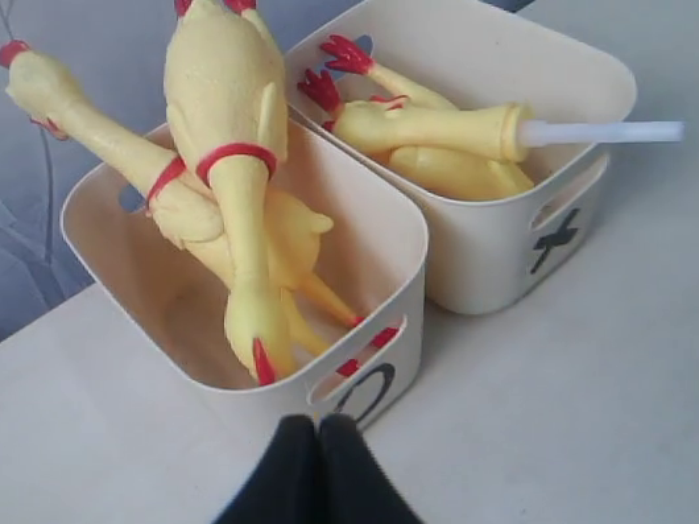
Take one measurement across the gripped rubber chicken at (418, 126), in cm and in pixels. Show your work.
Real span ≈ 19.1 cm
Edge pixels: (303, 80), (519, 166)
Apparent span = √((519 − 303)² + (166 − 80)²) = 232 px
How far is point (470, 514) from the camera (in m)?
0.431
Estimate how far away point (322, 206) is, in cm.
50.0
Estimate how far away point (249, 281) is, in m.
0.377
